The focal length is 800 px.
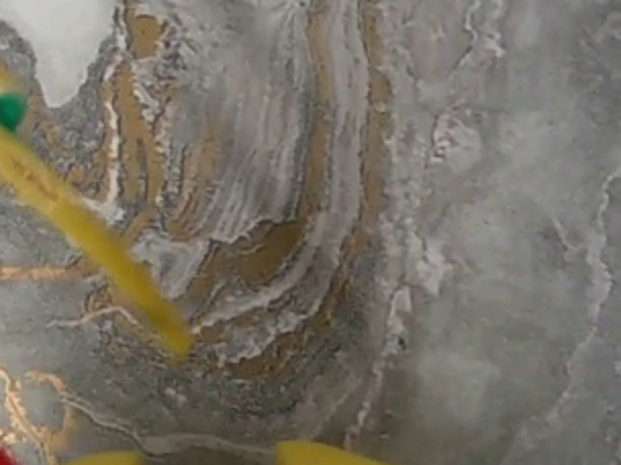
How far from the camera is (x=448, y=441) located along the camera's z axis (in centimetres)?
10.0

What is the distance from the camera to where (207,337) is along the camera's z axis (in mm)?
98

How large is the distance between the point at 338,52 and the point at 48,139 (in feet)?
0.125

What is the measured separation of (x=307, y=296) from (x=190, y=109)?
2.7 centimetres

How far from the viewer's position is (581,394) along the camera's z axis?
102 millimetres

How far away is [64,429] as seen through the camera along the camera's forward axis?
0.316ft

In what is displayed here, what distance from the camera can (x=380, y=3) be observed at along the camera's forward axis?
101mm

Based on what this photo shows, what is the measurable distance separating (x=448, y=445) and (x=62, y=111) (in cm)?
6.2

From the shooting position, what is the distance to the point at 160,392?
0.319 ft

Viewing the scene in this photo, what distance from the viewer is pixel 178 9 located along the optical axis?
98mm

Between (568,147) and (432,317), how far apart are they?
0.027 meters

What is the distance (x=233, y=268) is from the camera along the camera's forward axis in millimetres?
98

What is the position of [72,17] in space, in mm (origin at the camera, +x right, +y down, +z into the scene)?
(-30, -27, 97)

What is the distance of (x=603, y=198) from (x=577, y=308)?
1.4 cm

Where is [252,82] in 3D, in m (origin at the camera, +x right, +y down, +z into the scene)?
(-0.007, -0.019, 0.099)

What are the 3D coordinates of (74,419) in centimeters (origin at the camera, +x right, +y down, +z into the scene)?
(-2.9, 2.3, 9.6)

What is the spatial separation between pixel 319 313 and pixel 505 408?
0.081ft

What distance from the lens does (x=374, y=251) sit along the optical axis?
10.0cm
